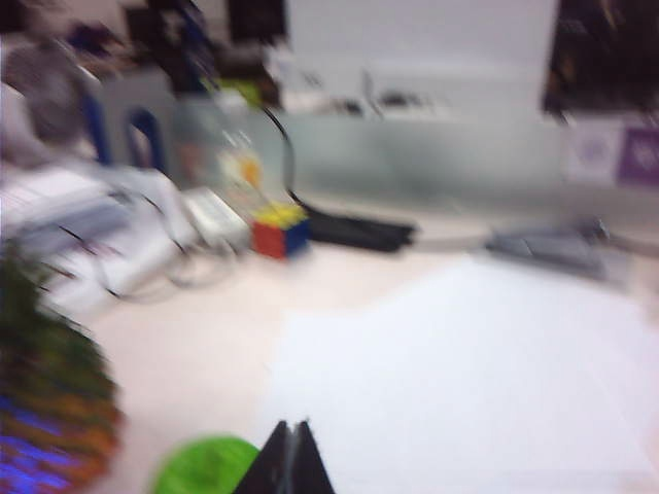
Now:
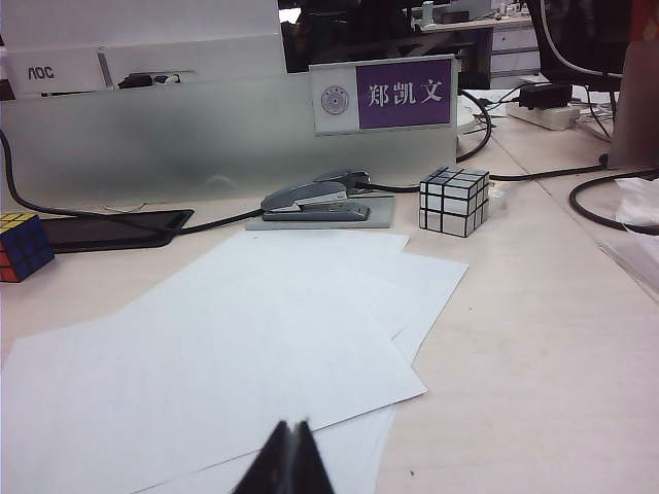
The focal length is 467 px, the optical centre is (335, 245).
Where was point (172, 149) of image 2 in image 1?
[414, 168]
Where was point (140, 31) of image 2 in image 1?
[406, 55]
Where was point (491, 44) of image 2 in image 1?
out of view
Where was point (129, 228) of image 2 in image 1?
[367, 233]
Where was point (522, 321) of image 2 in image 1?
out of view
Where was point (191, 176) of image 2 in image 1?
[424, 194]
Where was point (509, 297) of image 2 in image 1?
out of view
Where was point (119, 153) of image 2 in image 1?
[368, 164]
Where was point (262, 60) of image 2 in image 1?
[515, 94]
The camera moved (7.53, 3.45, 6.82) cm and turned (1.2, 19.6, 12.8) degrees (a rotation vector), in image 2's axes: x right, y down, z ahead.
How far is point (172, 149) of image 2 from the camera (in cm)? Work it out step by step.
Same point in image 1: (414, 168)
Lens distortion: small
Corrected for the turn = (414, 168) rotated by (-1.2, -19.6, -12.8) degrees = (236, 180)
Parallax in x = 236 - 172 = 64 px
Pixels from centre = 236 - 335 = -99 px
Depth = (focal length · move right - pixels from centre · move ahead) / parallax = (467 · 7.53 - (-99) · 6.82) / 64 = (3516.51 - (-675.18)) / 64 = 4191.69 / 64 = 65.5 cm
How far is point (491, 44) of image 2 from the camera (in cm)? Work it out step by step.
Same point in image 1: out of view, so can't triangulate
Depth by eye ≈ 361.5 cm
